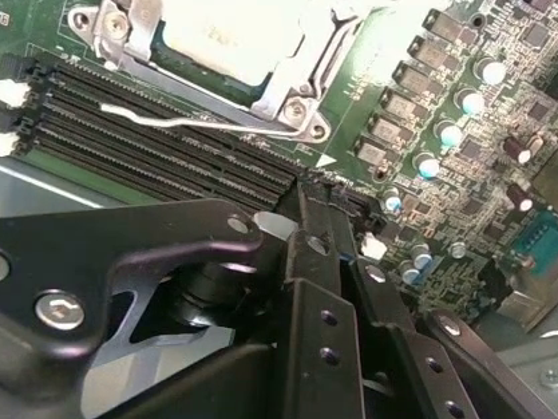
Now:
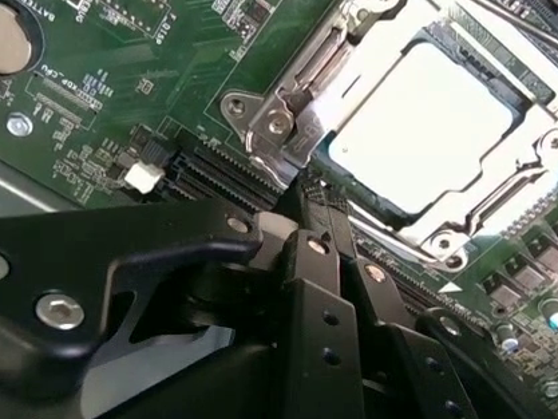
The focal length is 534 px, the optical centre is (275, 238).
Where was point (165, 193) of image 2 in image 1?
[42, 111]
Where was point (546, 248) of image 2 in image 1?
[391, 97]
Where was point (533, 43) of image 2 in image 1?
out of view
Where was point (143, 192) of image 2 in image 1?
[15, 106]
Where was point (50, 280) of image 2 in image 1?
on the gripper
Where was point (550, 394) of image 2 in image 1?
[457, 255]
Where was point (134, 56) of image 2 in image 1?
out of view
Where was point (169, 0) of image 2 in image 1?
out of view
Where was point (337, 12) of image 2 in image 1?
out of view
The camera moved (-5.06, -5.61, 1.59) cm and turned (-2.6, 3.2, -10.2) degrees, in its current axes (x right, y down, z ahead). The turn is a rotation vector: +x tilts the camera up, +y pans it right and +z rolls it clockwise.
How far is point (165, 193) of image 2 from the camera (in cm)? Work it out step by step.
Match in image 1: (42, 111)
Lens distortion: small
Without the rotation = (42, 111) rotated by (2.6, -3.2, 10.2) degrees = (32, 38)
Parallax in y = 38 - 193 = -155 px
Pixels from centre = 38 - 238 = -200 px
Depth = (focal length × move down - pixels from centre × move ahead) / parallax = (534 × (-5.61) - (-200) × 1.59) / (-155) = (-2995.74 - (-318)) / (-155) = -2677.74 / (-155) = 17.3 cm
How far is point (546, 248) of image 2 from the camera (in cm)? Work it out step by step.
Match in image 1: (391, 97)
Lens distortion: small
Without the rotation = (391, 97) rotated by (2.6, -3.2, 10.2) degrees = (387, 93)
Parallax in x = 387 - 546 = -159 px
Pixels from centre = 387 - 275 = 112 px
Depth = (focal length × move right - pixels from centre × move ahead) / parallax = (534 × (-5.06) - 112 × 1.59) / (-159) = (-2702.04 - 178.08) / (-159) = -2880.12 / (-159) = 18.1 cm
